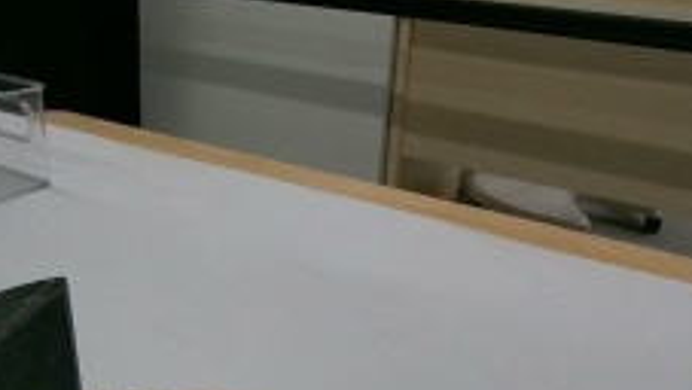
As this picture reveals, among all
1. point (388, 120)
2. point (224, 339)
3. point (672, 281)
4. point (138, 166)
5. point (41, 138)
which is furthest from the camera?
point (388, 120)

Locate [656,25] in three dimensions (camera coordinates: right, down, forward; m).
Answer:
(0.466, -0.251, 1.027)

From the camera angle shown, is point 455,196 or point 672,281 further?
point 455,196

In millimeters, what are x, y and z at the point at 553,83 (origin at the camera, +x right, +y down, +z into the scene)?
(436, -231, 1428)

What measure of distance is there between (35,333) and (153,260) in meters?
0.323

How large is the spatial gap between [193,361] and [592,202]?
6.646ft

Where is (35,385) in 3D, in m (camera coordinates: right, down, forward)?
(-0.037, 0.023, 0.077)

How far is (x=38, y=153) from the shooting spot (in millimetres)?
477

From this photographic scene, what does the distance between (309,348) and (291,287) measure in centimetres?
6.1

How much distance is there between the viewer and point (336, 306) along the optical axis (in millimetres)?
354

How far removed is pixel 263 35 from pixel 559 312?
1431 mm

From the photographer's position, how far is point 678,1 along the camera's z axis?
127.8 cm

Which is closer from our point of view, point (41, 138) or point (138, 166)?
point (41, 138)

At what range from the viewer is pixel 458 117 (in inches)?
61.07

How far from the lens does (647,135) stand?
1372 mm

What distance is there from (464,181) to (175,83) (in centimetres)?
95.6

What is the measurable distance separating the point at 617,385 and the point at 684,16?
118.1 centimetres

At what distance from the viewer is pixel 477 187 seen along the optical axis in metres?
2.116

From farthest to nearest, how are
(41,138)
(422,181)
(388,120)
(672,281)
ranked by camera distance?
(422,181) > (388,120) > (41,138) > (672,281)

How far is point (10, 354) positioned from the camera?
0.073 m

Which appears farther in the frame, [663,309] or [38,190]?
[38,190]

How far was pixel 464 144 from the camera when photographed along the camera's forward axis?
1.568 m

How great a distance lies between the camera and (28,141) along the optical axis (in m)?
0.469
